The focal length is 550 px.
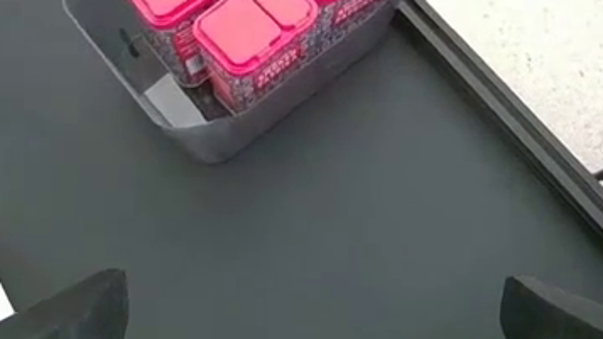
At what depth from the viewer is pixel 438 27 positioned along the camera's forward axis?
1.292 feet

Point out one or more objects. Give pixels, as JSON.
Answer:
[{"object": "small grey bin", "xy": [169, 107]}]

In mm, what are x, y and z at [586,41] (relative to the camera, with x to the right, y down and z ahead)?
(679, -305, 1357)

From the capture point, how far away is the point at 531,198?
0.37 metres

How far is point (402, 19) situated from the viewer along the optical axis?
402 millimetres

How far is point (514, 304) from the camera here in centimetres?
10.5

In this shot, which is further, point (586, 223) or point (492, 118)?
point (492, 118)

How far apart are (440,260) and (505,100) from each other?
0.12 meters

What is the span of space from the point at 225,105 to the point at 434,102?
148mm

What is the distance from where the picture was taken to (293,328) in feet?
1.14

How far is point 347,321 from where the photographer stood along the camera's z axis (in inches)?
13.65

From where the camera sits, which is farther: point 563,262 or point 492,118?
point 492,118

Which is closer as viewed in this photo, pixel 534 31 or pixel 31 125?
pixel 31 125

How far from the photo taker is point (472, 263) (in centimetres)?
35.8

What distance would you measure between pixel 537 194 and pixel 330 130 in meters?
0.14

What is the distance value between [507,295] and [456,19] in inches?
53.98

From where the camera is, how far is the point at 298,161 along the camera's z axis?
383 millimetres

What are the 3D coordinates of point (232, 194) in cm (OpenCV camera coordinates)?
(-4.8, 1.8, 37.6)
